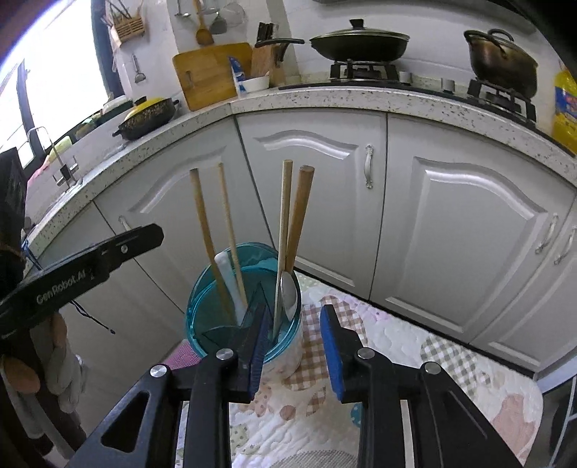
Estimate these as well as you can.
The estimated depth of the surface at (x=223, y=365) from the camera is 7.0 centimetres.
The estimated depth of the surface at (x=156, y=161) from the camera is 44.3 centimetres.
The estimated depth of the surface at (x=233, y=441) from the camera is 19.8 centimetres.
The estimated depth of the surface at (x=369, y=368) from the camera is 7.0 centimetres.
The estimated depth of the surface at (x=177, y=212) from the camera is 55.6 centimetres.
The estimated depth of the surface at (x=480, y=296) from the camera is 43.9 centimetres.
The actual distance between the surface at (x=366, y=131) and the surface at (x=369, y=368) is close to 45.1 centimetres.
